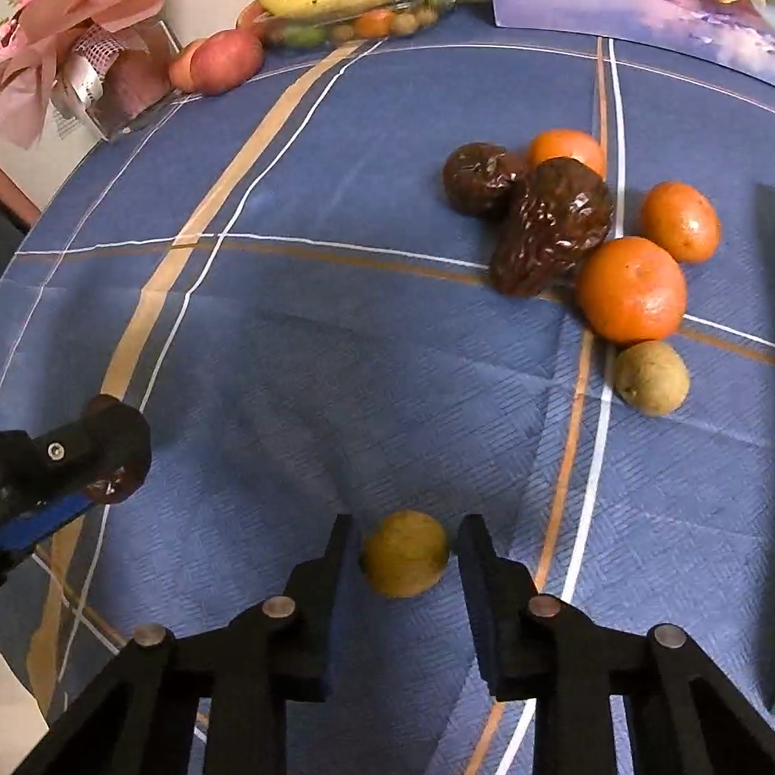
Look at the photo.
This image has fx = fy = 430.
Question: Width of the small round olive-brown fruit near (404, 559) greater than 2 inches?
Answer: no

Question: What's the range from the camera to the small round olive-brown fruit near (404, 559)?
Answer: Estimated at 4.6 inches.

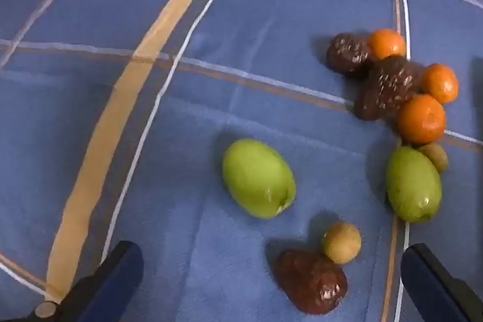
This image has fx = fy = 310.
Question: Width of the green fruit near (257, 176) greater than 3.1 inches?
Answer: no

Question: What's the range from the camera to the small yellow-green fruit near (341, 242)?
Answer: Estimated at 6.9 inches.

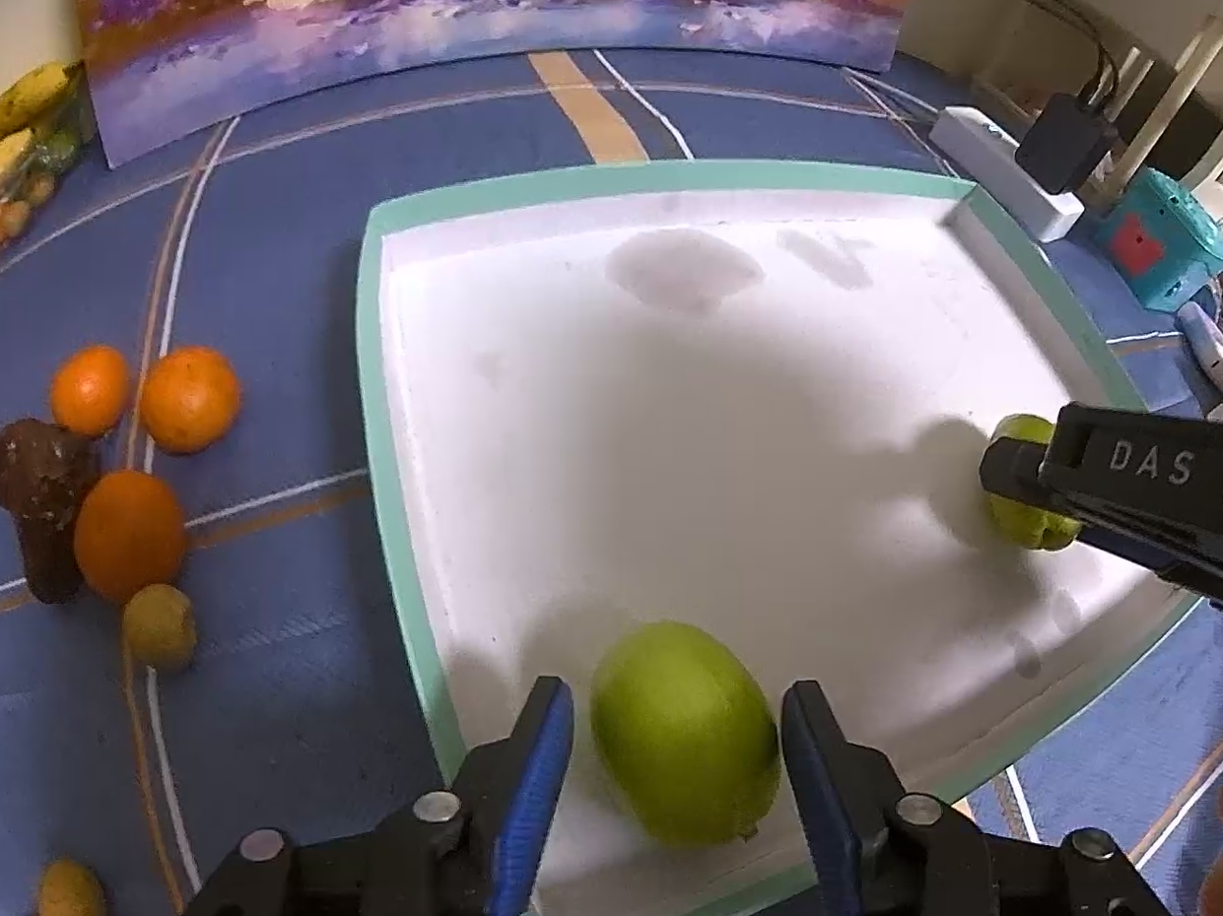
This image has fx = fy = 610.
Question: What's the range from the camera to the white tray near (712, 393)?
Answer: Estimated at 7.7 inches.

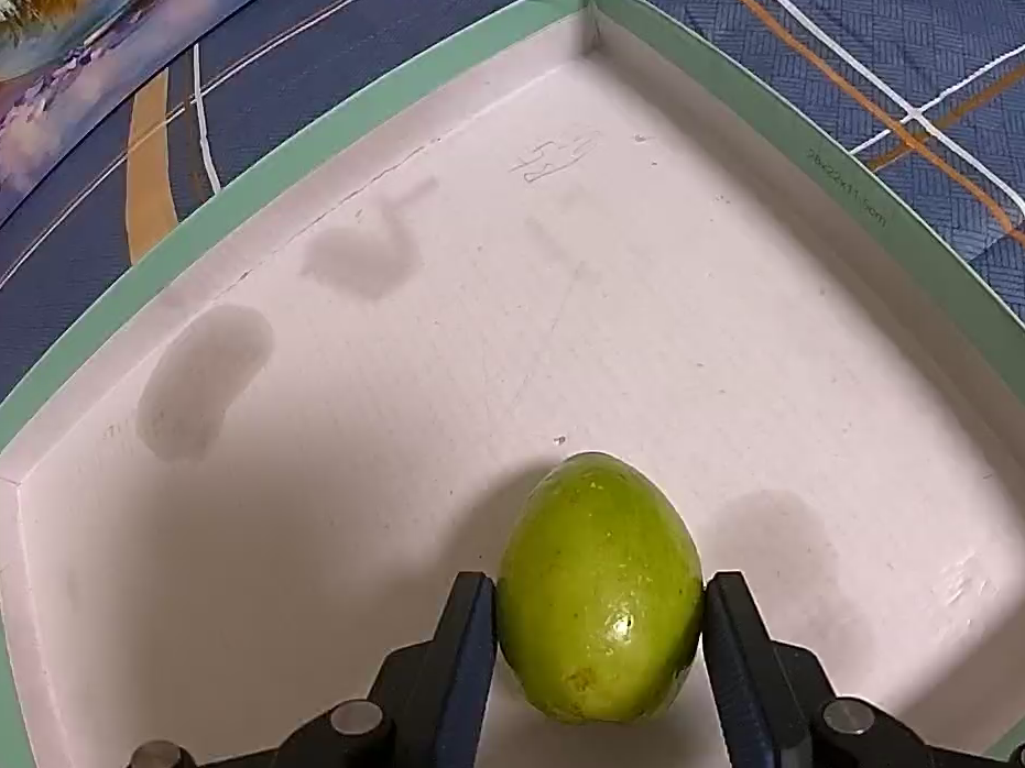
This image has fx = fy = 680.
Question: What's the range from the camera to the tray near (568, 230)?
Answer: Estimated at 7.2 inches.

